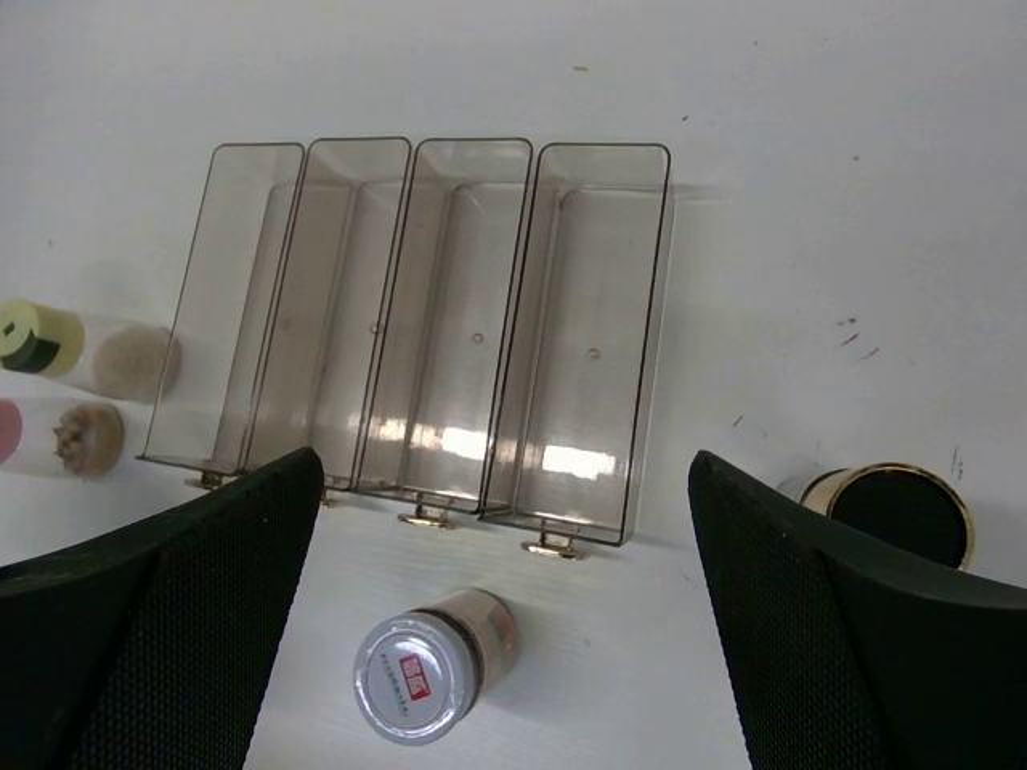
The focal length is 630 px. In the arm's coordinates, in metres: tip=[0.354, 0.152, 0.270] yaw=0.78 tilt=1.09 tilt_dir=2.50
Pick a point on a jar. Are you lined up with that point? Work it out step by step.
Jar: pixel (434, 658)
Where the gripper would land, going straight down: (635, 491)
Offset right in the image ≈ -0.089 m
Offset up in the image ≈ -0.083 m
Image right, in the arm's axes = (cos(yaw), sin(yaw)) = (cos(0.78), sin(0.78)) = (0.711, 0.703)
Image up, in the arm's axes = (-sin(yaw), cos(yaw)) = (-0.703, 0.711)
Move = offset right · image right + offset up · image up = -0.089 · (0.711, 0.703) + (-0.083) · (-0.703, 0.711) = (-0.005, -0.122) m
Goal = tip + move = (0.354, 0.152) + (-0.005, -0.122) = (0.349, 0.030) m
Distance to move = √((-0.005)² + (-0.122)²) = 0.122 m
Lined up (within 0.02 m)? 0.122 ≥ 0.02, so no
